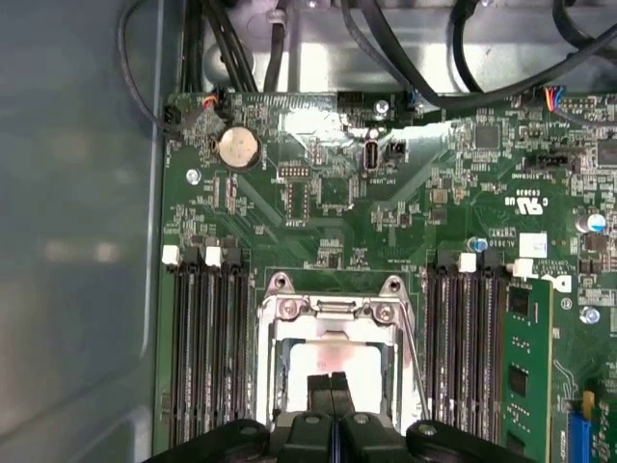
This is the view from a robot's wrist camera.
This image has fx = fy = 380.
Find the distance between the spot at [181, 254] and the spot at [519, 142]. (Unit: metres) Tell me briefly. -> About 0.173 m.
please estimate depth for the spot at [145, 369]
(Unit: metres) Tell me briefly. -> Estimated at 0.186 m.
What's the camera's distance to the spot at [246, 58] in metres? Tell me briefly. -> Depth: 0.212 m.
